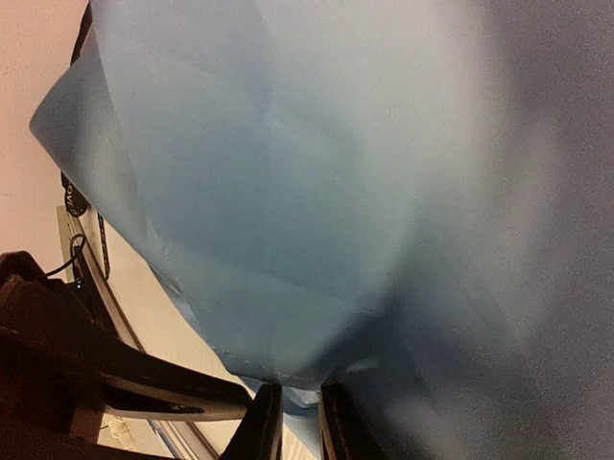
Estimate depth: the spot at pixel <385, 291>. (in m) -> 0.079 m
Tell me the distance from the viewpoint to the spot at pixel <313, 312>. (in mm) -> 98 mm
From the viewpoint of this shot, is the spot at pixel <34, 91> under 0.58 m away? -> yes
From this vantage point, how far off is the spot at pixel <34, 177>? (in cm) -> 39.5 cm
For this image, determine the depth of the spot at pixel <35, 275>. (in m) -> 0.102 m
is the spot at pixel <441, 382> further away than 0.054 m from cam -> yes
